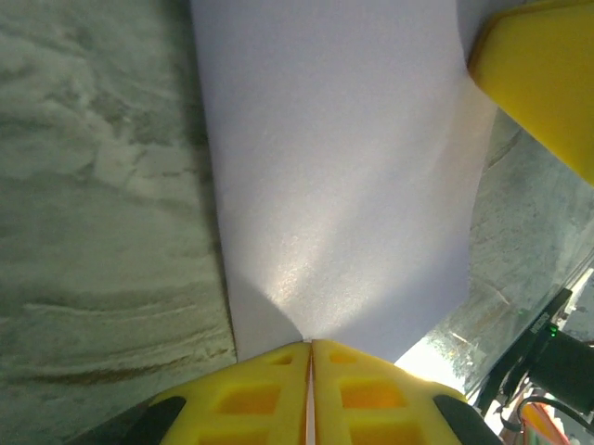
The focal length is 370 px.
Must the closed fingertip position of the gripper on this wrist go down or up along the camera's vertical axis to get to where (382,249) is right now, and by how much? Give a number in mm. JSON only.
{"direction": "up", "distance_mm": 28}

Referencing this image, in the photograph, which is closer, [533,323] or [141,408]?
[141,408]

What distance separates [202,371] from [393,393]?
3.7cm

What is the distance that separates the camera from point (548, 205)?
0.211 metres

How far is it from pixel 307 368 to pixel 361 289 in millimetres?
30

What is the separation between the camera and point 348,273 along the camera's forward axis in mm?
92

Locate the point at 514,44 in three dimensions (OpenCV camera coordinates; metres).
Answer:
(0.048, -0.040, 0.080)

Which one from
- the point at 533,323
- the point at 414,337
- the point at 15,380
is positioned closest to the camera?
the point at 15,380

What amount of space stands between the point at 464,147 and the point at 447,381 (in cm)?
16.1

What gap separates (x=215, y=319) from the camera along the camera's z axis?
67mm

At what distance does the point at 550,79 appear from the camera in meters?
0.076

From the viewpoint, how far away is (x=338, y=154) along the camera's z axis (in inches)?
2.84

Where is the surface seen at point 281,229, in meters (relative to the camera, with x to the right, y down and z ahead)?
(-0.004, 0.001, 0.069)

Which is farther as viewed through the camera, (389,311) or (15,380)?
(389,311)

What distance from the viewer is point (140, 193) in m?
0.048

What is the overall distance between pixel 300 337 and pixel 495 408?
0.361 meters

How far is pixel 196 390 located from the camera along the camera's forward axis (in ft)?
0.216

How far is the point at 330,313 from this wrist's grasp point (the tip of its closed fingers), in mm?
13

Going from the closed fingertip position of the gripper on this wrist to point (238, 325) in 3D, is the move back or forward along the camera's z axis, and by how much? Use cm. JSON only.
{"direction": "back", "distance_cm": 2.1}

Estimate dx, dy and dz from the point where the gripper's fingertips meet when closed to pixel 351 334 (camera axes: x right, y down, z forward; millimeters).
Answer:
(13, -3, 12)

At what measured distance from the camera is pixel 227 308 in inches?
2.68

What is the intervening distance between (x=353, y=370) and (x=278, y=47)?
0.198 ft

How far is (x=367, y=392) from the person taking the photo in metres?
0.071

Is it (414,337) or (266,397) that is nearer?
(266,397)

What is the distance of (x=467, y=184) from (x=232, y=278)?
0.089 metres

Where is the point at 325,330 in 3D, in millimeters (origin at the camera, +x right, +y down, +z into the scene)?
(6, 28, 95)

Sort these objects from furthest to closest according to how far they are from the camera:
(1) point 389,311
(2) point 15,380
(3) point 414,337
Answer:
1. (3) point 414,337
2. (1) point 389,311
3. (2) point 15,380
